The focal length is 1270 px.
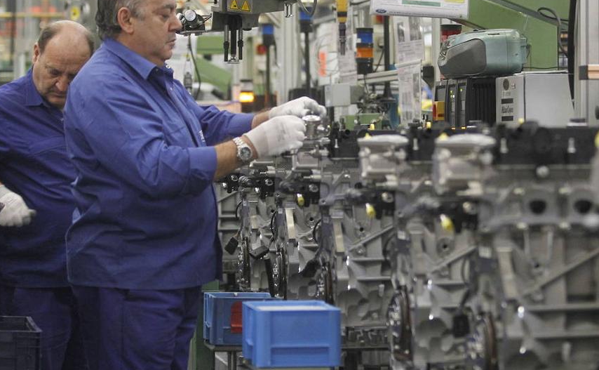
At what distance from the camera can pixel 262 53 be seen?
11778 mm

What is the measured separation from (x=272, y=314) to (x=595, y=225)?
1.55 meters

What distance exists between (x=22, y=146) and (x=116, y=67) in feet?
3.97

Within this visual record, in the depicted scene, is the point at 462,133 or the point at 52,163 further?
the point at 52,163

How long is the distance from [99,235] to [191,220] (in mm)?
292

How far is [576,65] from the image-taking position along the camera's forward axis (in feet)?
15.3

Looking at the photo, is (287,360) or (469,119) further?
(469,119)

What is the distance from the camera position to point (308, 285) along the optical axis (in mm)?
4862

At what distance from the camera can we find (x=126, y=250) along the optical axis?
4.02 metres

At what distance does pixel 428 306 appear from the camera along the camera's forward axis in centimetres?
346

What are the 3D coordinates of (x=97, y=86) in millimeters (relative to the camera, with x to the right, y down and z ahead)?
(-635, -312, 4021)

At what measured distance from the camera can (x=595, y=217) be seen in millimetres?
2422

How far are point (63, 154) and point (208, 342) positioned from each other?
97 centimetres

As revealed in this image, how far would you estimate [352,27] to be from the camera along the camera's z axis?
26.0 ft

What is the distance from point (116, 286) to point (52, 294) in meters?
1.25

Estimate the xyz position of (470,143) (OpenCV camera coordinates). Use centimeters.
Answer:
(40, -10, 297)

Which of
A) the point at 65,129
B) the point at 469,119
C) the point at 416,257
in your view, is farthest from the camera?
the point at 469,119

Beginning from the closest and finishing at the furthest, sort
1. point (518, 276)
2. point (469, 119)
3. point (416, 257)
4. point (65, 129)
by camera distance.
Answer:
point (518, 276)
point (416, 257)
point (65, 129)
point (469, 119)

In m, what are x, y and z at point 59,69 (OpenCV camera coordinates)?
(-0.98, -0.47, 5.22)

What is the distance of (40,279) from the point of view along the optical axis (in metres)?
5.14

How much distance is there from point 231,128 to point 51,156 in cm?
91

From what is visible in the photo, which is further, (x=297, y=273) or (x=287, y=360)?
(x=297, y=273)

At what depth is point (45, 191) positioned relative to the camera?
5.20 meters
